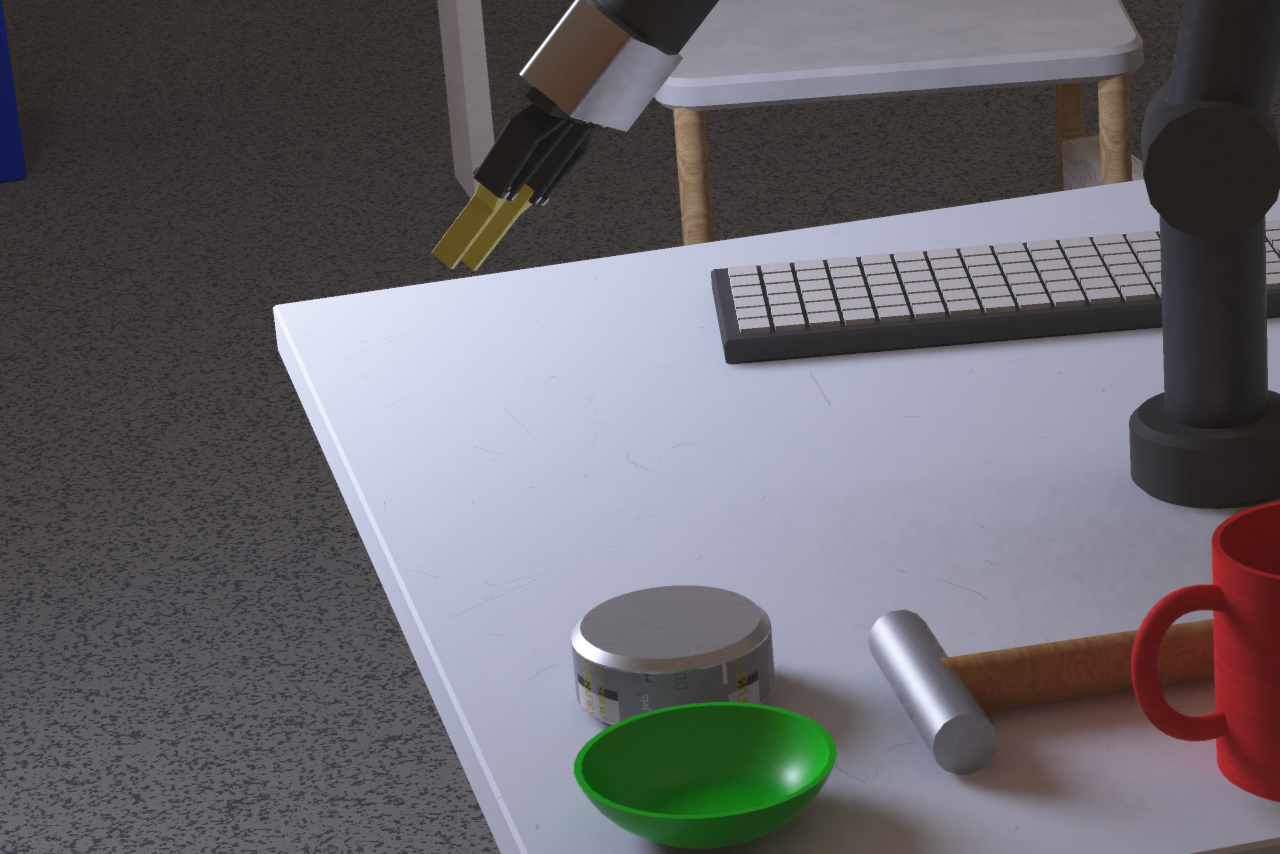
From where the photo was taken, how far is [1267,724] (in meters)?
1.36

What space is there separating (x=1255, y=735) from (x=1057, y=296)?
0.58 metres

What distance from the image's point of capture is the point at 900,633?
1.49 metres

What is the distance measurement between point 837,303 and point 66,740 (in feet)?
4.21

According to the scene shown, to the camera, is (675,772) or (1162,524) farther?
(1162,524)

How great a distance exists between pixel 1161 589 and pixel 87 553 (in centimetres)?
200.5

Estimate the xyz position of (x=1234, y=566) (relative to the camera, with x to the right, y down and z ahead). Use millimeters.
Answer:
(228, 54, 1354)

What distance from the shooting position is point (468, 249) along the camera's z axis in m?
1.72

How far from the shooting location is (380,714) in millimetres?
3022

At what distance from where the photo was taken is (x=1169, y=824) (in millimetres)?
1362

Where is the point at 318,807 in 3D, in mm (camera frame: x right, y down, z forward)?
(-261, 309, 2862)

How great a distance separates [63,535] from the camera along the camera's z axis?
347.5 centimetres

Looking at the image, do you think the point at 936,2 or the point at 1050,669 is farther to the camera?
the point at 936,2

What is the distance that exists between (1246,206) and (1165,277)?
0.201 feet

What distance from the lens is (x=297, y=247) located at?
432.4cm

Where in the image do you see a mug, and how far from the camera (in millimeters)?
(1236, 652), 1366 millimeters

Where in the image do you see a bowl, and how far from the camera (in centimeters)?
[706, 772], 142.2 centimeters

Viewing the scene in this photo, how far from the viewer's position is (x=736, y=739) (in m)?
1.43

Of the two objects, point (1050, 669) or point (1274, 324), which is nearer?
point (1050, 669)
